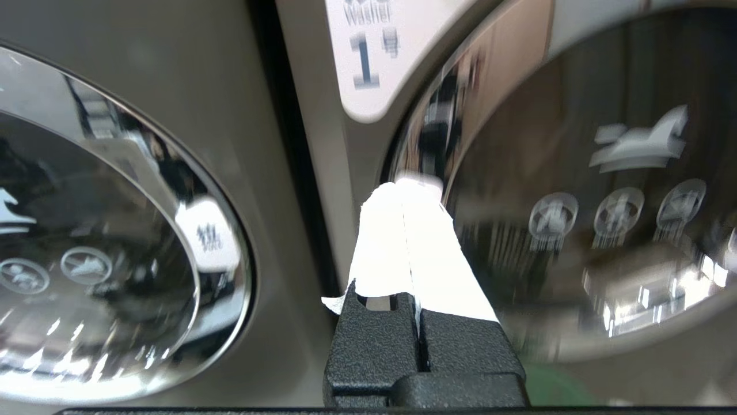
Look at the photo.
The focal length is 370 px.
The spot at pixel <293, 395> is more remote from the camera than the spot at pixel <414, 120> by 29.7 centimetres.
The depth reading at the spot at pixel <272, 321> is 54.1 centimetres.
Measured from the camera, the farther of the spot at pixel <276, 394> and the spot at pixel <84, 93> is the spot at pixel <276, 394>.
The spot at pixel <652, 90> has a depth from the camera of 36.5 centimetres.
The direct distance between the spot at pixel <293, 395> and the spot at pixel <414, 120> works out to 53.5 centimetres.
